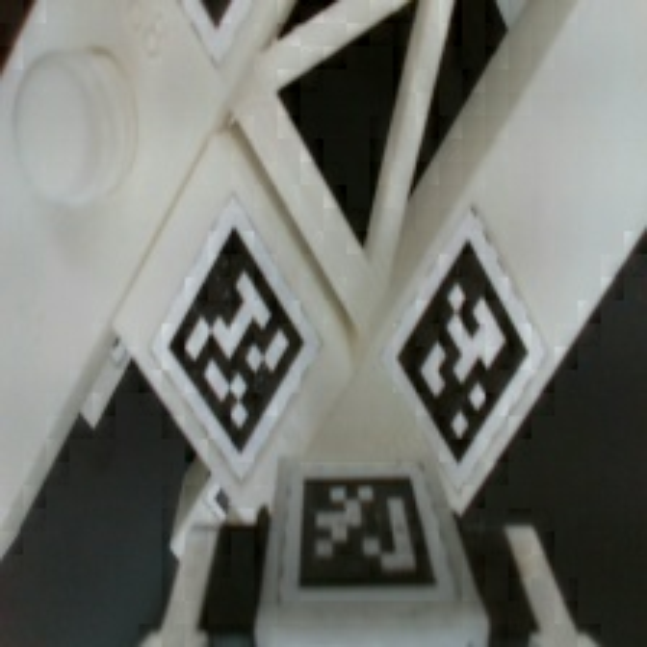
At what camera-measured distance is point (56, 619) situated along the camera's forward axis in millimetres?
213

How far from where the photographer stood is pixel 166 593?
21.2 cm

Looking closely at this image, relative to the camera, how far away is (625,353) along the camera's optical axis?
7.77 inches

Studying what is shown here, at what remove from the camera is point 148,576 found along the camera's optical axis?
8.29 inches

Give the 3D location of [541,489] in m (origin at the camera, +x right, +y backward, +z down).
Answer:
(0.099, -0.212, 0.044)

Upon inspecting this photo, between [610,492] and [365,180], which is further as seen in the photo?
[610,492]

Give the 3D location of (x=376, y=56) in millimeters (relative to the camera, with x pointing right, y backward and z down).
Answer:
(19, -175, -57)

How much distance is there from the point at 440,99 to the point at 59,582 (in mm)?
207

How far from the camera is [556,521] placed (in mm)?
215

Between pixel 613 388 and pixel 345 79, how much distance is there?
140 millimetres

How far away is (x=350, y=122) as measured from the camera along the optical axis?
0.588 feet

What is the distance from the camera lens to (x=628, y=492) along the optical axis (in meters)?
0.212

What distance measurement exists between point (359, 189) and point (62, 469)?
147 mm

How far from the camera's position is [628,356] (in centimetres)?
19.8

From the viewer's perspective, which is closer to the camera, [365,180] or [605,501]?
[365,180]

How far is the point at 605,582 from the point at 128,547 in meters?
0.226

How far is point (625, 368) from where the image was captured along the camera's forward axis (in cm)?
19.9

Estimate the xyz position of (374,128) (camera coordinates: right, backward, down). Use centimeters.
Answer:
(1.8, -18.0, -4.2)
